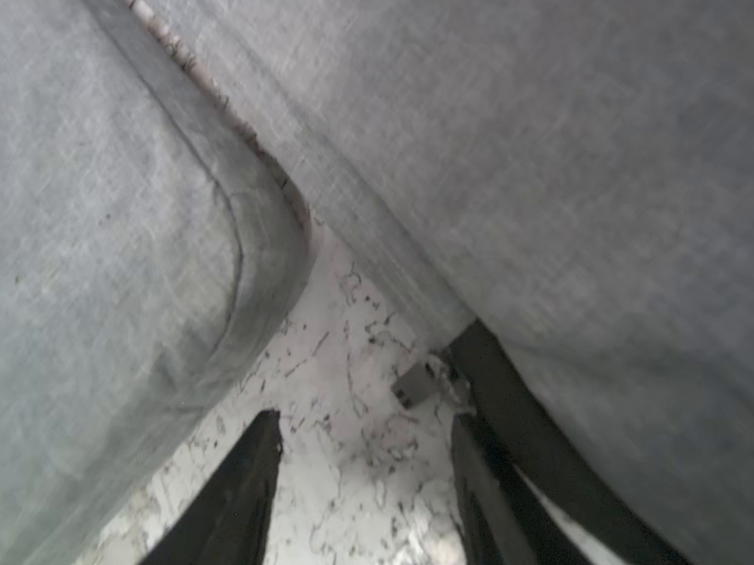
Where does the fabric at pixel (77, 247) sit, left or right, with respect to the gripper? left
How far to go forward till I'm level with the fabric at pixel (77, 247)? 0.024 m
